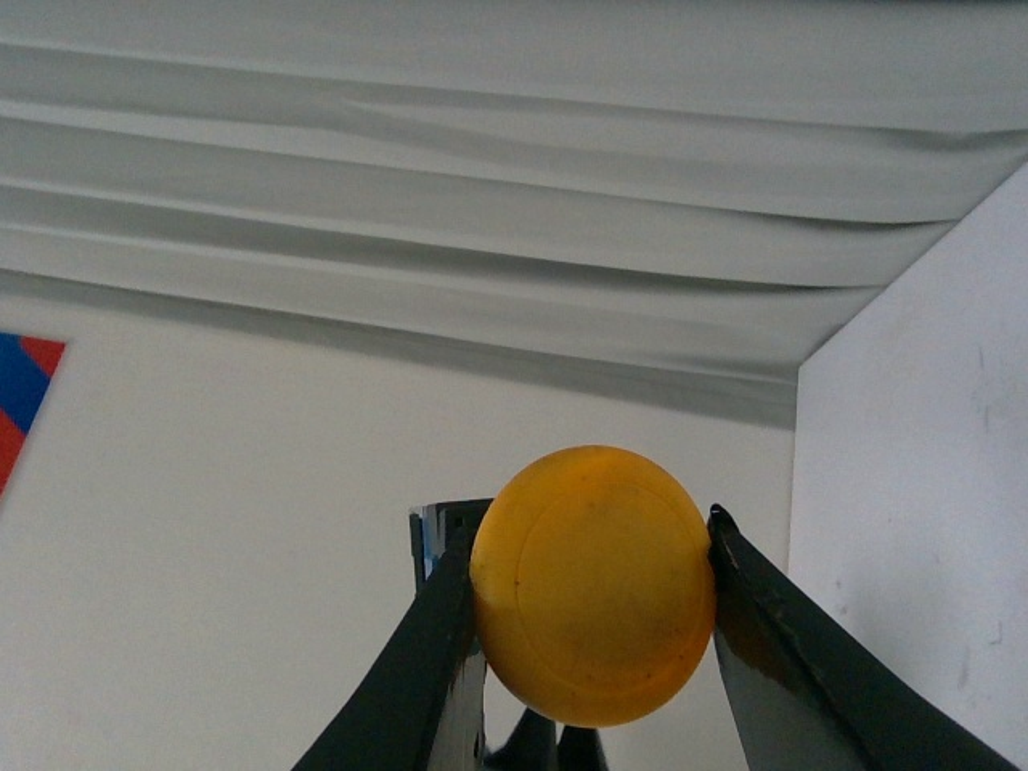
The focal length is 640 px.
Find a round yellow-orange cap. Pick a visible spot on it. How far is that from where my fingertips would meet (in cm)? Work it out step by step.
Where the fingertips would meet: at (565, 537), depth ≈ 10.0 cm
Round yellow-orange cap: at (590, 569), depth ≈ 8.6 cm
Ahead = object depth - fingertip depth = 8.6 - 10.0 = -1.4 cm
Right of the fingertips ≈ 0.2 cm
Down from the fingertips ≈ 0.1 cm
Straight-line distance = sqrt(ahead^2 + right^2 + down^2) = sqrt((-1.4)^2 + 0.2^2 + 0.1^2) = 1.4 cm
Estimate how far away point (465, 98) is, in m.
0.47
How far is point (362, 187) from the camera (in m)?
0.59
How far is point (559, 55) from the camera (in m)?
0.41
